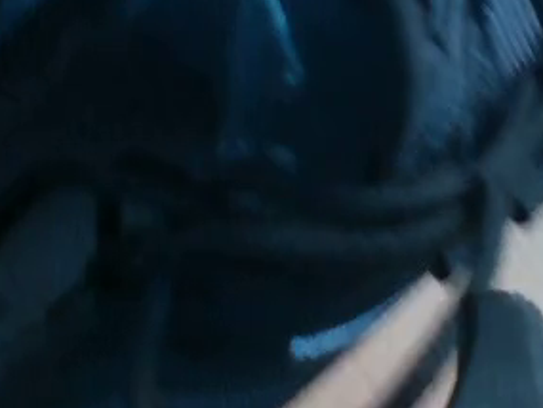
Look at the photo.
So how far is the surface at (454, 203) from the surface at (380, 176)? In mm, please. 11 millimetres.
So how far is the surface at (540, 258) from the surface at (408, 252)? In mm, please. 110 millimetres.
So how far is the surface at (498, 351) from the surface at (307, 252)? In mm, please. 57 millimetres.
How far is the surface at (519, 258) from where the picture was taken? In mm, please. 249 millimetres.
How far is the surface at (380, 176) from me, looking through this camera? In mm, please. 146 millimetres.
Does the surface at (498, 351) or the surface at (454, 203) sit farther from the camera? The surface at (454, 203).
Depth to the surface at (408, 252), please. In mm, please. 149 millimetres.
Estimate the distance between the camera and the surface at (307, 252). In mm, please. 150 millimetres.
